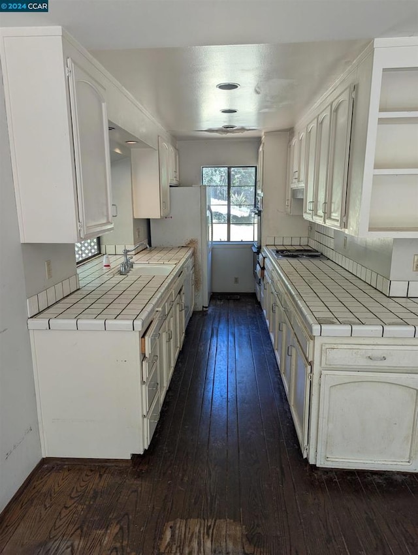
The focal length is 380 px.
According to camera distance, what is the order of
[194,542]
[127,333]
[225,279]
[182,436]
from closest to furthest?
[194,542] < [127,333] < [182,436] < [225,279]

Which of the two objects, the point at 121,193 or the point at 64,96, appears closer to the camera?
the point at 64,96

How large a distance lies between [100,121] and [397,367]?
212cm

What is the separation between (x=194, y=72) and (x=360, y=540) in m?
2.71

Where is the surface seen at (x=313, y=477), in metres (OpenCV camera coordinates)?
(0.57, 1.10, 2.08)

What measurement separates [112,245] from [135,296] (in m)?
1.79

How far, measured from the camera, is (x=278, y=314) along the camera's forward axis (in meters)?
3.28

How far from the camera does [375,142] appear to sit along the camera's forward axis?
210 centimetres

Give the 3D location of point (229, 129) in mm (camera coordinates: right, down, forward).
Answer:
(246, -1771, 4527)

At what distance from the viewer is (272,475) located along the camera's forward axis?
2109 mm

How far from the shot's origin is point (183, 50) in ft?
6.75

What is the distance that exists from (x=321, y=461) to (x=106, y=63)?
2.62m

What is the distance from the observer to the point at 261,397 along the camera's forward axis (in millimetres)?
2922

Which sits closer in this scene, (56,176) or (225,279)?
(56,176)

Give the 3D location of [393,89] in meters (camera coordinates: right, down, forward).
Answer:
(1.02, -1.03, 2.08)

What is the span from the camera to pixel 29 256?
2.00 metres

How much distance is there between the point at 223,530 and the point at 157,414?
89 centimetres

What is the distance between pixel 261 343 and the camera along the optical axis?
3967 millimetres

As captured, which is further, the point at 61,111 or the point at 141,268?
the point at 141,268

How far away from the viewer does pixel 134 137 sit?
10.5 feet

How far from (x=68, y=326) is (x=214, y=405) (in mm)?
1325

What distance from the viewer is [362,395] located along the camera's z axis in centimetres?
198

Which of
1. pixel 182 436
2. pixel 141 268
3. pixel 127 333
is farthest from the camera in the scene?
pixel 141 268
